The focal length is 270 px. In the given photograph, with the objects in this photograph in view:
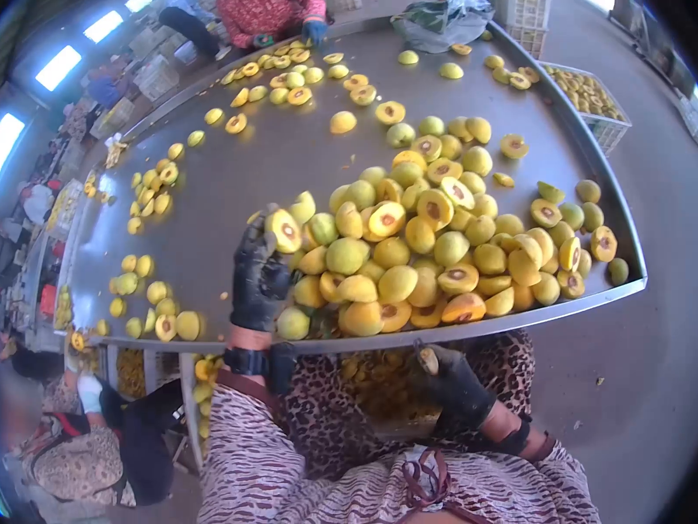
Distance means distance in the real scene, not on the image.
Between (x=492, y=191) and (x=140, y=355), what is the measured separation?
1.220 m

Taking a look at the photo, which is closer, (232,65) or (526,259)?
(526,259)

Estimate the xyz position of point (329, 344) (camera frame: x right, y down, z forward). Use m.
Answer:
(-0.031, 0.129, 0.409)

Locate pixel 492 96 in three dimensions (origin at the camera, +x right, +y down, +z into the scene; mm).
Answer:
(389, -439, 534)

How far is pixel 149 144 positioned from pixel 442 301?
1.280 m

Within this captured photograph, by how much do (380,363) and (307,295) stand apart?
11.26 inches

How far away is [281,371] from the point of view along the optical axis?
0.328 metres

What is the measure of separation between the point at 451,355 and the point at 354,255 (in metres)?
0.215

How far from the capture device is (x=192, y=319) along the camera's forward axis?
0.520 m

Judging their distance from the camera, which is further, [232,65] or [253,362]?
[232,65]

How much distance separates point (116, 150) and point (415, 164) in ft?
5.041

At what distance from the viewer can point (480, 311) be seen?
13.79 inches

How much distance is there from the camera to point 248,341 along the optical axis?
0.331 meters

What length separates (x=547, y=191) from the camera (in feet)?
1.285

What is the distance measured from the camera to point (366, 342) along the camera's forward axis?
40.3 cm

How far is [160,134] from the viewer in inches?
33.68

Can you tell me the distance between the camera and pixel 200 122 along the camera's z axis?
0.783 meters

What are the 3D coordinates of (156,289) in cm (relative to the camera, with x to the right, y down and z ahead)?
(-49.4, 6.9, 55.7)

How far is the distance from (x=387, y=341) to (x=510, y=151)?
0.464 meters

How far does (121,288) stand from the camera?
592mm
